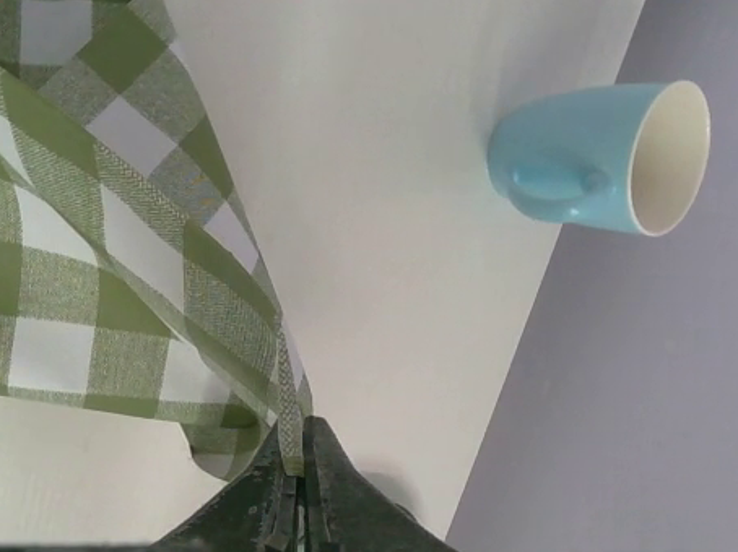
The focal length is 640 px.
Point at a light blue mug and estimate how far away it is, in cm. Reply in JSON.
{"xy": [607, 158], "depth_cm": 33.0}
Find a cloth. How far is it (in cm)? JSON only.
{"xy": [15, 223], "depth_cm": 22.1}
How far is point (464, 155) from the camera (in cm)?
39.6
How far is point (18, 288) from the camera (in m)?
0.23
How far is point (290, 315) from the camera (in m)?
0.35
